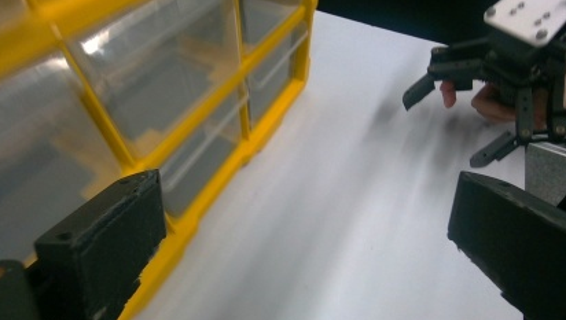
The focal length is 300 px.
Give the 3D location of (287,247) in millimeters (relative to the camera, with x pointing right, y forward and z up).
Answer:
(5, 279, -83)

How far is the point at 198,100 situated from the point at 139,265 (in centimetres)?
15.4

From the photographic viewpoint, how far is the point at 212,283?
0.842ft

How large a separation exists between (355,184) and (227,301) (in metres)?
0.173

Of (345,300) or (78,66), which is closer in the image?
(78,66)

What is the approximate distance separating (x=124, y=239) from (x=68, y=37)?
101 mm

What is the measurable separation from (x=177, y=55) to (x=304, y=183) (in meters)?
0.191

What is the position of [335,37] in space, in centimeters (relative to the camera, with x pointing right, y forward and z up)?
(8.8, 49.8, 20.4)

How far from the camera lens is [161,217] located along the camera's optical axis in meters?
0.085

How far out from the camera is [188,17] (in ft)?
0.537

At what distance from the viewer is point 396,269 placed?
270mm

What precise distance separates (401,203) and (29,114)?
0.306 meters

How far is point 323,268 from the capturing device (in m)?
0.269

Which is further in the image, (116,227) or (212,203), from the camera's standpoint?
(212,203)

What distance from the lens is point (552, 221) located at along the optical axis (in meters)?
0.064

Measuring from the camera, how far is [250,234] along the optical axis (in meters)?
0.286

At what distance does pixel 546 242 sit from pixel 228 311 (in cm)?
23.2

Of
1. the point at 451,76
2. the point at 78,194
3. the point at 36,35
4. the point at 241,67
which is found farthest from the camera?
the point at 451,76

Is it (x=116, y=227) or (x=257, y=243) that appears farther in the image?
(x=257, y=243)

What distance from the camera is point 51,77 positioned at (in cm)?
12.3

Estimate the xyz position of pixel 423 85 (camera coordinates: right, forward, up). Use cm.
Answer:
(15.6, 33.0, 8.2)

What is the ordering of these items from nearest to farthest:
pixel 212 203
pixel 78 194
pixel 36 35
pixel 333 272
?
pixel 36 35 → pixel 78 194 → pixel 333 272 → pixel 212 203

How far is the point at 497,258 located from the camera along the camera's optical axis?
7.6 cm
